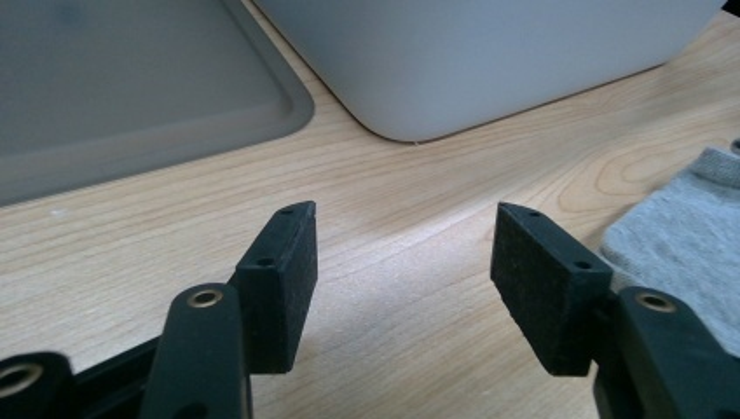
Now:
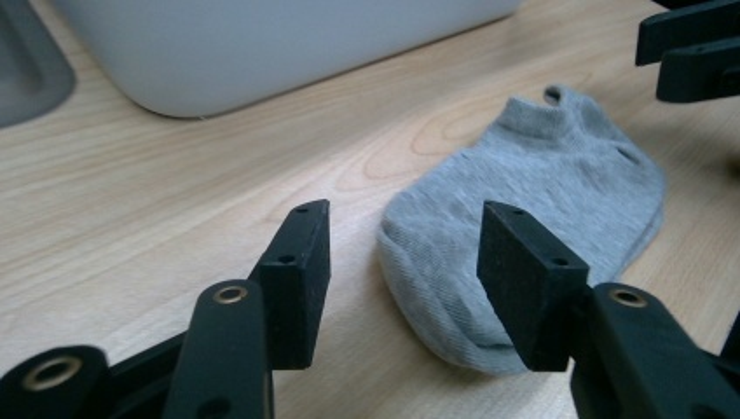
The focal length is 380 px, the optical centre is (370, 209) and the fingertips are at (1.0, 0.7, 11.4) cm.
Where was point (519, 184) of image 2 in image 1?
[722, 232]
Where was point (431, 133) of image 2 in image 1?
[611, 174]
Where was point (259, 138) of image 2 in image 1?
[464, 165]
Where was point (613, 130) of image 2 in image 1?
out of view
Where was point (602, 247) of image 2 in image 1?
out of view
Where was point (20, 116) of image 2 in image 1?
[282, 131]
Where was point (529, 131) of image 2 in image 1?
[728, 182]
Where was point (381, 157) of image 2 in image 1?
[571, 193]
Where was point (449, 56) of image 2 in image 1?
[613, 101]
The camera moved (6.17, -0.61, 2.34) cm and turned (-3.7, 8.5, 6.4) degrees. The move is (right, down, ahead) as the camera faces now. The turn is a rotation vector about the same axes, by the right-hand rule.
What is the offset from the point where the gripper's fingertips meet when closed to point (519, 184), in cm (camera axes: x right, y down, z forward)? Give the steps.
Same point in image 1: (722, 232)
Lens distortion: small
Corrected for the turn = (722, 232) rotated by (3.7, -8.5, -6.4) degrees = (629, 174)
Shift in x = 629 - 519 = 110 px
Pixels from centre = 629 - 370 = 259 px
Depth = (focal length * move right - pixels from centre * move ahead) / shift = (380 * 6.17 - 259 * 2.34) / 110 = (2344.6 - 606.06) / 110 = 1738.54 / 110 = 15.8 cm
Right of the camera = (x - centre x) * depth / focal length = (519 - 370) * 15.8 / 380 = 6.2 cm
Down from the camera = (y - centre y) * depth / focal length = (184 - 209) * 15.8 / 380 = -1.0 cm
Offset = (right, down, depth) - fingertips = (6.2, -1.0, 15.8) - (1.0, 0.7, 11.4) = (5.2, -1.7, 4.4) cm
If I closed now, would that point be between the fingertips? no
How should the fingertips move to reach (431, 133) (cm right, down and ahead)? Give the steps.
Same point in image 1: (611, 174)
Lens distortion: small
Corrected for the turn = (611, 174) rotated by (3.7, -8.5, -6.4) degrees = (534, 131)
Shift in x = 534 - 431 = 103 px
Pixels from centre = 534 - 370 = 164 px
Depth = (focal length * move right - pixels from centre * move ahead) / shift = (380 * 6.17 - 164 * 2.34) / 103 = (2344.6 - 383.76) / 103 = 1960.84 / 103 = 19.0 cm
Right of the camera = (x - centre x) * depth / focal length = (431 - 370) * 19.0 / 380 = 3.0 cm
Down from the camera = (y - centre y) * depth / focal length = (133 - 209) * 19.0 / 380 = -3.8 cm
Offset = (right, down, depth) - fingertips = (3.0, -3.8, 19.0) - (1.0, 0.7, 11.4) = (2.0, -4.5, 7.6) cm
If I closed now, would that point be between the fingertips? no
